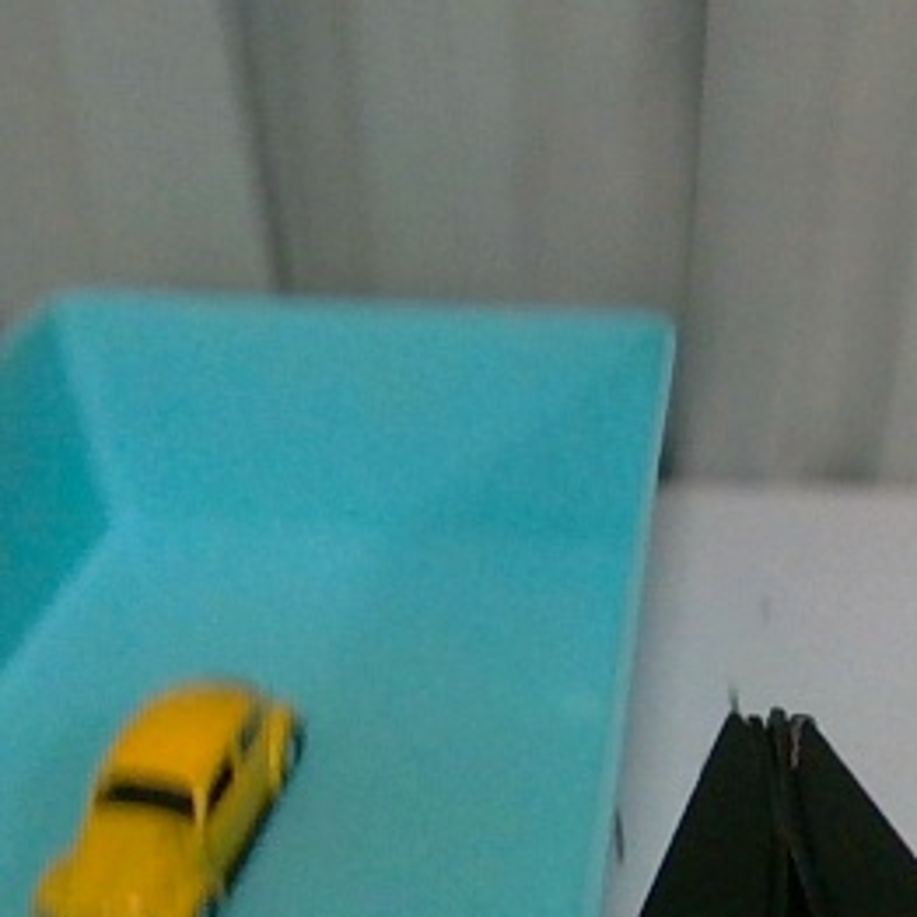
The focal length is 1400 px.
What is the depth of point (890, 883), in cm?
8.0
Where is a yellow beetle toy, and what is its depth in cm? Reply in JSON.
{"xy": [169, 824], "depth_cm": 38.7}
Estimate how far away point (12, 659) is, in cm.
49.5
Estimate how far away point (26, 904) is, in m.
0.401
